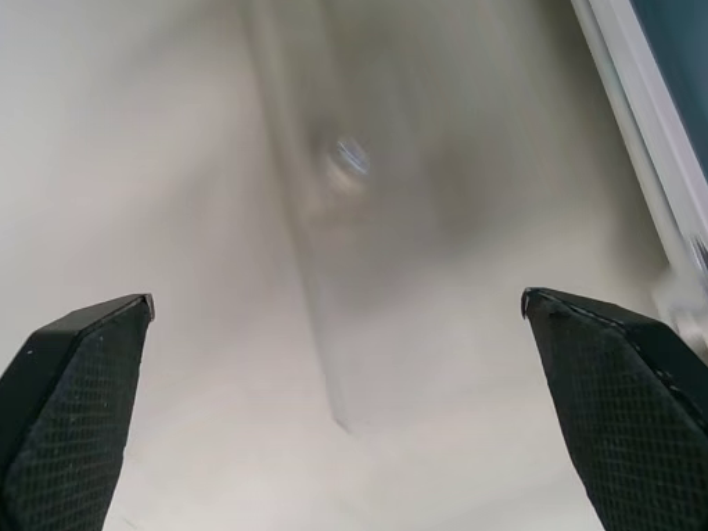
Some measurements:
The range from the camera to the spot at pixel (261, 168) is 0.183 m.
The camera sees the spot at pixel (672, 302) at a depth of 0.185 m.
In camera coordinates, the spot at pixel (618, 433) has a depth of 0.075 m.
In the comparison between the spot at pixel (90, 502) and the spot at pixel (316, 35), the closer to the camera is the spot at pixel (90, 502).
